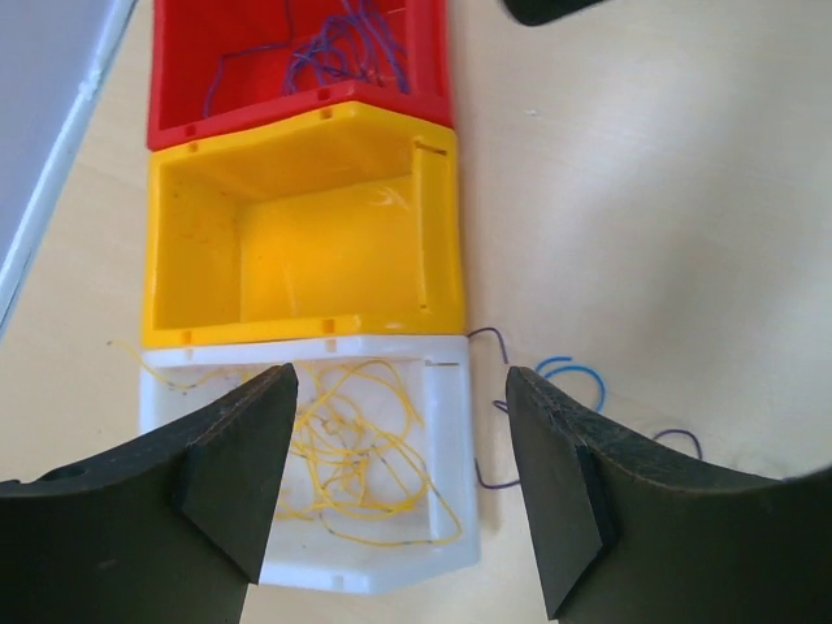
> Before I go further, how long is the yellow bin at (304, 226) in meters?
It measures roughly 0.182 meters.
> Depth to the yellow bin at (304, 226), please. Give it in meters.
0.352 meters, roughly.
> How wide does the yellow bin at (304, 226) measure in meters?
About 0.118 meters.
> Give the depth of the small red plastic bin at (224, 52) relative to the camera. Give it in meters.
About 0.363 meters from the camera.
